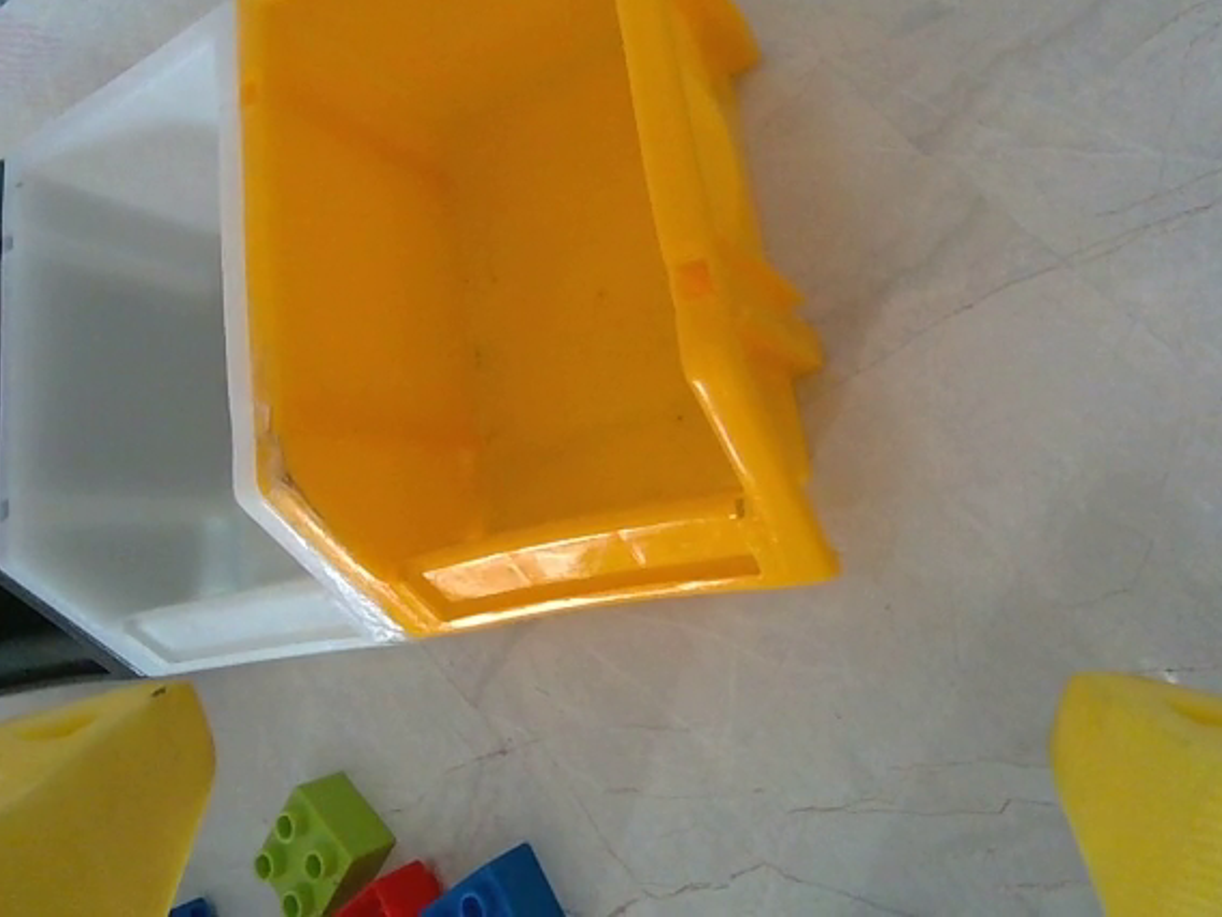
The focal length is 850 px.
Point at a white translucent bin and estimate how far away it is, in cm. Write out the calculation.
Position in the image: (123, 530)
Endpoints: (77, 108), (197, 668)
Size in the image = sqrt((197 - 77)**2 + (668 - 108)**2) = 573 px
True size ~ 18.3 cm
Distance from the camera = focal length * true size / size in the image = 850 * 18.3 / 573 = 27.1 cm
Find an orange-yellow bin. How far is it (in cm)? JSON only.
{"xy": [530, 341], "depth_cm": 25.8}
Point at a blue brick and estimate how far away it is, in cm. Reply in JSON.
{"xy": [521, 875], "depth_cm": 23.4}
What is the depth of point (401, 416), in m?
0.232
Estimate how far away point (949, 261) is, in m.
0.206
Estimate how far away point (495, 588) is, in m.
0.213
